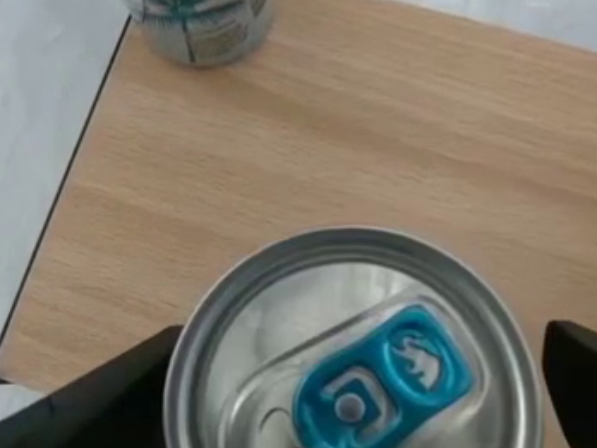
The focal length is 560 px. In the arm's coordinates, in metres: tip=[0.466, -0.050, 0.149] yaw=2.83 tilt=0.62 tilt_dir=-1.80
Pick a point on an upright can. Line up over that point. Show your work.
Upright can: at (352, 405)
Spot straight below the gripper: (367, 355)
Gap right in the image: about -0.003 m
Gap up in the image: about -0.010 m
Image right, in the arm's axes = (cos(yaw), sin(yaw)) = (cos(2.83), sin(2.83)) = (-0.952, 0.307)
Image up, in the arm's axes = (-sin(yaw), cos(yaw)) = (-0.307, -0.952)
Move = gap right * image right + gap up * image up = -0.003 * (-0.952, 0.307) + (-0.010) * (-0.307, -0.952) = (0.006, 0.009) m
Target = tip + move = (0.466, -0.050) + (0.006, 0.009) = (0.472, -0.041) m
Distance to move = sqrt(0.006^2 + 0.009^2) = 0.011 m
Lined up to begin with (within 0.02 m)? 0.011 < 0.02, so yes
